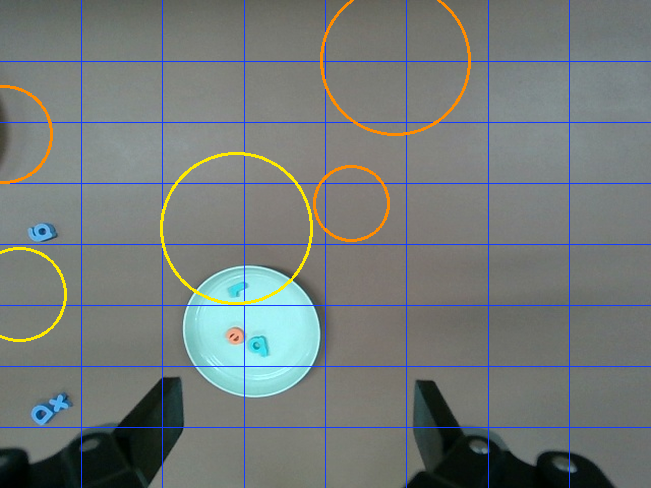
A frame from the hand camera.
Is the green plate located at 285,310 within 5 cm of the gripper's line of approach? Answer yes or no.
No.

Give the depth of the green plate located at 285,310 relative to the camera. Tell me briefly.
57.7 cm or so.

